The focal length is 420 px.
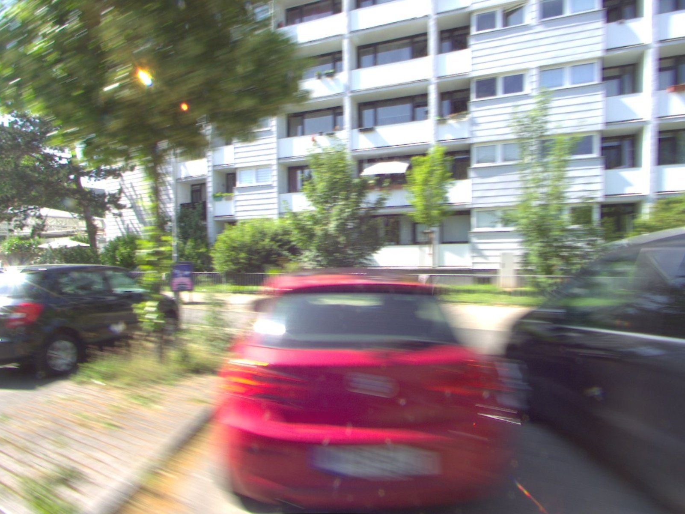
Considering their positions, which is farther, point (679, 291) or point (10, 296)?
point (10, 296)

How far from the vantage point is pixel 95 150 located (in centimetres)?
457

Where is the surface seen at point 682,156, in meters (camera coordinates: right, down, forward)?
(13.06, -3.72, 16.69)

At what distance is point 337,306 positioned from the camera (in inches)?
93.6

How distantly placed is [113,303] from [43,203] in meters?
20.0

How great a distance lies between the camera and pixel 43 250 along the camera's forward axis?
24.5m

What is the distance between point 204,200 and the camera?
2312 cm

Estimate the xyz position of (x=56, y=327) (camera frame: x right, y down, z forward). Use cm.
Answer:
(-384, 90, 550)

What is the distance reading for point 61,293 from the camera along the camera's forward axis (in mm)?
5744

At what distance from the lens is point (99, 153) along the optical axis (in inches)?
184

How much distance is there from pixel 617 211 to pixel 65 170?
2581 cm

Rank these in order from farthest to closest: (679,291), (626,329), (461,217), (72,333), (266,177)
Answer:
(266,177) > (461,217) > (72,333) > (626,329) > (679,291)

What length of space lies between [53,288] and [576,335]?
20.4 ft

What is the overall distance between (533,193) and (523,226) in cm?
121

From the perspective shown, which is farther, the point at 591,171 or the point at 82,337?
the point at 591,171

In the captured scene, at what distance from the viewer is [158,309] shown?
538 centimetres

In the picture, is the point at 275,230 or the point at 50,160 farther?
the point at 50,160

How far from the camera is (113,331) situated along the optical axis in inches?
258

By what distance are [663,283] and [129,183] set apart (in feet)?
103

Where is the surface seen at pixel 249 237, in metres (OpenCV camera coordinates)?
(-3.52, -0.69, 15.76)

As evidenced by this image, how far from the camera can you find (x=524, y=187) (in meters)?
17.4

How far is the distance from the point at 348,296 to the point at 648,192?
700 inches

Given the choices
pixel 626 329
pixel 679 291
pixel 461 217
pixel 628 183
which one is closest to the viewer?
pixel 679 291
